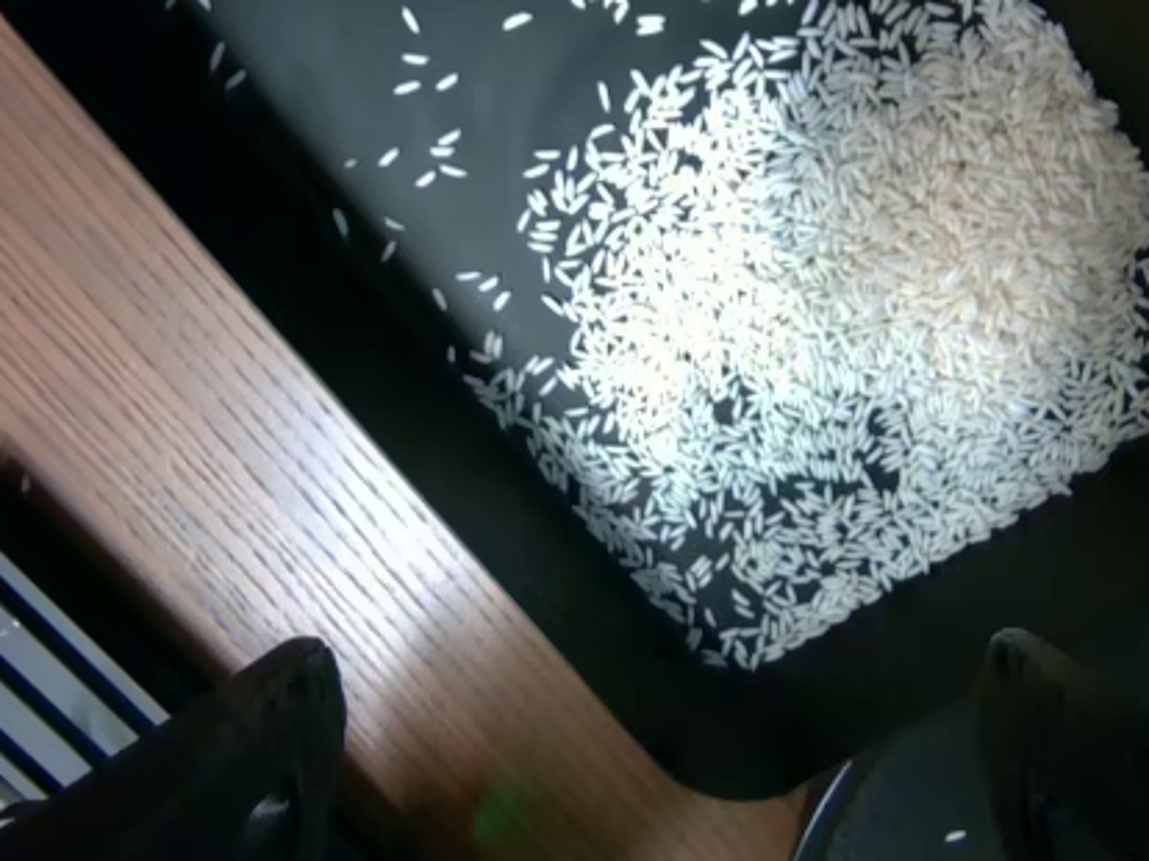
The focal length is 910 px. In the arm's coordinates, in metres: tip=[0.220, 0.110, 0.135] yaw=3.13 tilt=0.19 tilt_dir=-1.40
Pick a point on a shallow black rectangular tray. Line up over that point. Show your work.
Shallow black rectangular tray: at (747, 731)
Where the gripper would land: (672, 346)
Gap right in the image: about 0.022 m
Gap up in the image: about -0.105 m
Image right, in the arm's axes = (cos(yaw), sin(yaw)) = (cos(3.13), sin(3.13)) = (-1.000, 0.012)
Image up, in the arm's axes = (-sin(yaw), cos(yaw)) = (-0.012, -1.000)
Move = gap right * image right + gap up * image up = 0.022 * (-1.000, 0.012) + (-0.105) * (-0.012, -1.000) = (-0.021, 0.105) m
Target = tip + move = (0.220, 0.110) + (-0.021, 0.105) = (0.199, 0.215) m
Length of the move = sqrt((-0.021)^2 + 0.105^2) = 0.107 m
Lined up before the move (within 0.02 m)? 0.107 >= 0.02, so no
